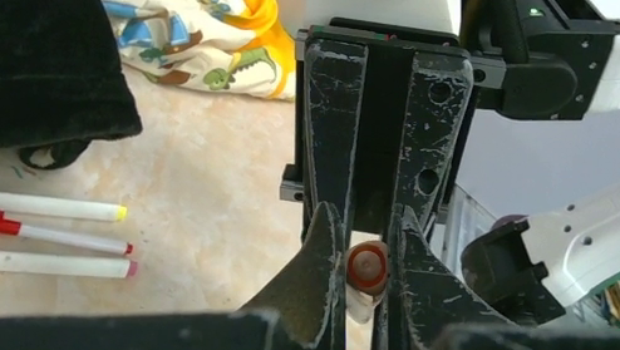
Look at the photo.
Seen from the camera, the spot at (399, 200) lies at a depth of 19.6 centimetres.
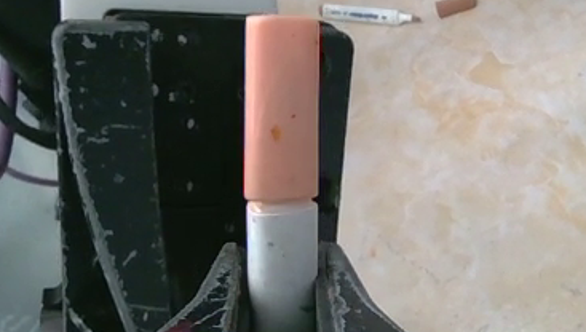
Seen from the camera, the spot at (564, 157) lies at a depth of 41.8 centimetres.
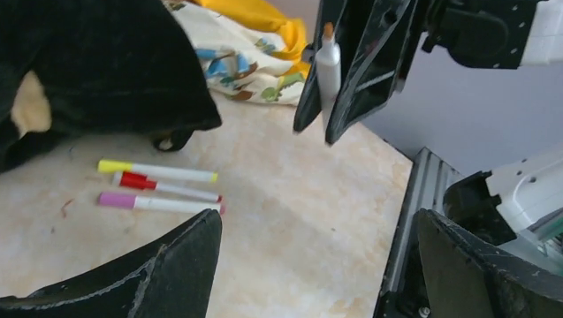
Seen from the camera, the spot at (232, 24) lies at a depth of 56.4 centimetres.
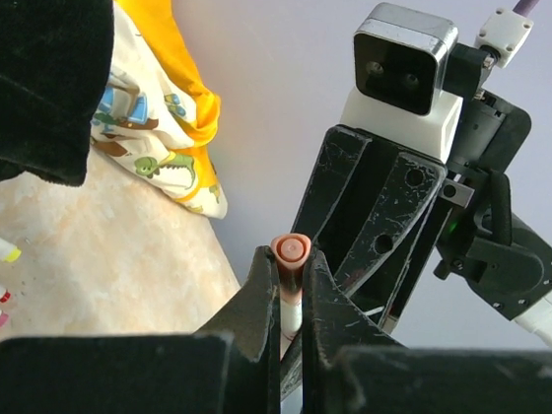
Seen from the camera, the spot at (12, 321) lies at a depth of 27.7 centimetres.
